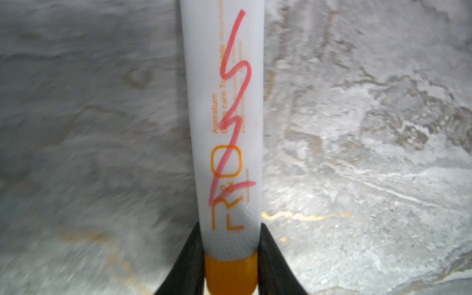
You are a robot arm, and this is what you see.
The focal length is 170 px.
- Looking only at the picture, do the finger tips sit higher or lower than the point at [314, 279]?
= higher
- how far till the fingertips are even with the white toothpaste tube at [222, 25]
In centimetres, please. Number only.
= 2.0
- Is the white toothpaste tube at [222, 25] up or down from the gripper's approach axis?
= up
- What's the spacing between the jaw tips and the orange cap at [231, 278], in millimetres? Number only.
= 20
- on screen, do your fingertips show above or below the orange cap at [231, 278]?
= above
